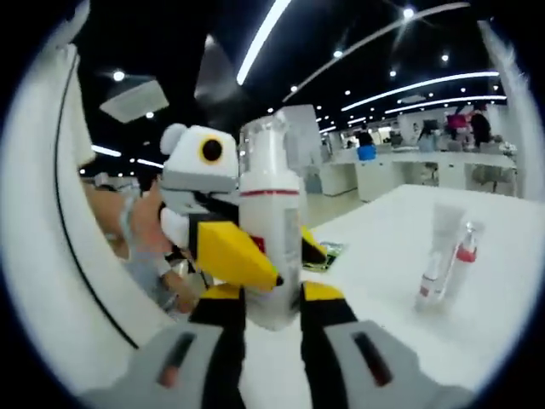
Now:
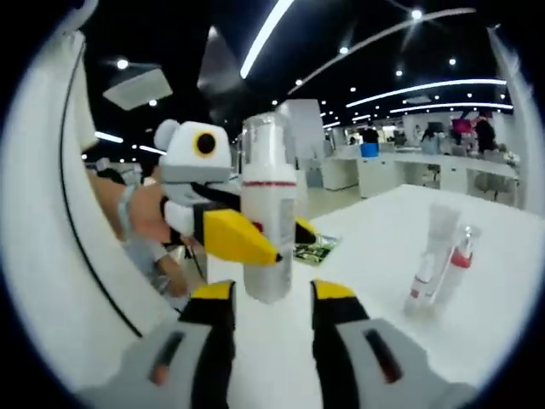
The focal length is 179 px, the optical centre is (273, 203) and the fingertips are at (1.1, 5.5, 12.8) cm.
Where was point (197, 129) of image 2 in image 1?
[203, 135]
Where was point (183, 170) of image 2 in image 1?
[188, 178]
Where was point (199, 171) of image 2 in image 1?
[205, 180]
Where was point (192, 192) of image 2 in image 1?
[193, 201]
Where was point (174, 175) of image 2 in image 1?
[179, 183]
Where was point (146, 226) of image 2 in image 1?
[149, 235]
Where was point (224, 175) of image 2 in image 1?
[230, 184]
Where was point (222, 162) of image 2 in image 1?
[229, 170]
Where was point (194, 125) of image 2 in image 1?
[200, 130]
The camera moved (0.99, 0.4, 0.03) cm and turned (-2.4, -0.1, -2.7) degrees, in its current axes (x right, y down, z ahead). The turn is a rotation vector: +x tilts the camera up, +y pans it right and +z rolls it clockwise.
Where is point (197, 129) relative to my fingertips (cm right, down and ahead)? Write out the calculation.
Same point in image 1: (203, 135)
Lens distortion: too large to triangulate
Depth by eye ≈ 16.2 cm
Right of the camera ≈ -7.8 cm
Down from the camera ≈ -7.6 cm
From the fingertips = (right, down, depth) - fingertips = (-7.8, -7.6, 16.2) - (1.1, 5.5, 12.8) = (-8.9, -13.1, 3.4) cm
Between the fingers? no
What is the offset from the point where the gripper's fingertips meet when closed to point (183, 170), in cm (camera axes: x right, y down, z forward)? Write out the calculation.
Same point in image 1: (188, 178)
Lens distortion: small
Without the rotation = (188, 178) rotated by (2.4, 0.1, 2.7) degrees = (189, 166)
Disparity in x = 189 - 183 = 6 px, too small to triangulate
Depth by eye ≈ 16.0 cm
Right of the camera ≈ -9.0 cm
Down from the camera ≈ -3.2 cm
From the fingertips = (right, down, depth) - fingertips = (-9.0, -3.2, 16.0) - (1.1, 5.5, 12.8) = (-10.1, -8.7, 3.2) cm
Between the fingers? no
